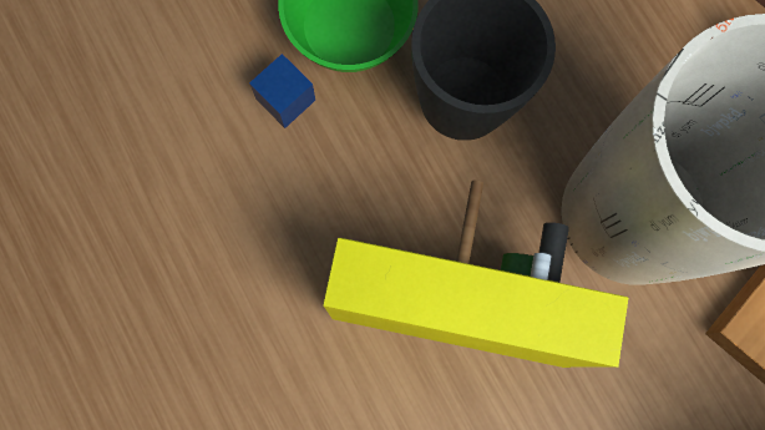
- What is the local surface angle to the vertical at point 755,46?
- 0 degrees
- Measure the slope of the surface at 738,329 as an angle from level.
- 0 degrees
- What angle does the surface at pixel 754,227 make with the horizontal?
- 88 degrees
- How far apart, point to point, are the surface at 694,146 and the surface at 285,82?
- 23.0 cm
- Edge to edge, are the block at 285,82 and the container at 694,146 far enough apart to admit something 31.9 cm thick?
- No
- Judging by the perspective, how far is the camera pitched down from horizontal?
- 78 degrees
